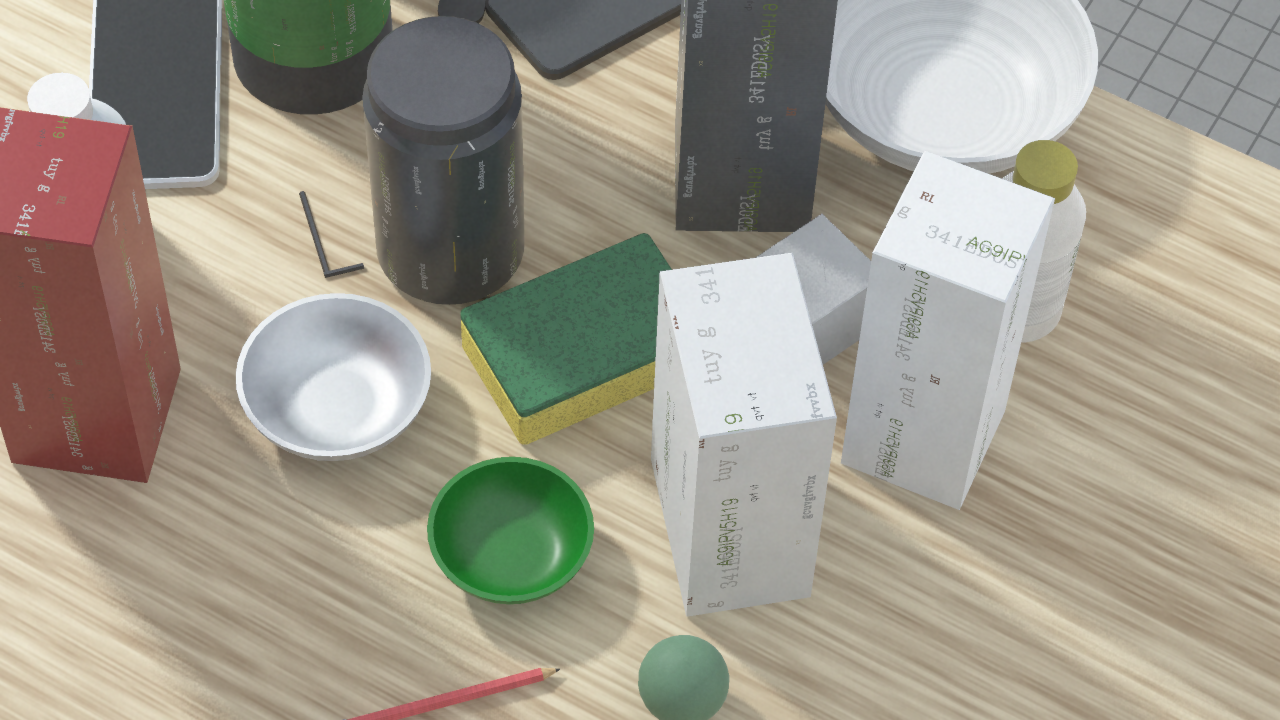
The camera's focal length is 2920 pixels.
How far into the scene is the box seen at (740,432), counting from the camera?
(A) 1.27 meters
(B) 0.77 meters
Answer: A
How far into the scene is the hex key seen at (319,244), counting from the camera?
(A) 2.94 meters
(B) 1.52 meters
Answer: B
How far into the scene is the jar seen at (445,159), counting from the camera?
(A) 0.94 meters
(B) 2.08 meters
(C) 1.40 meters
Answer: C
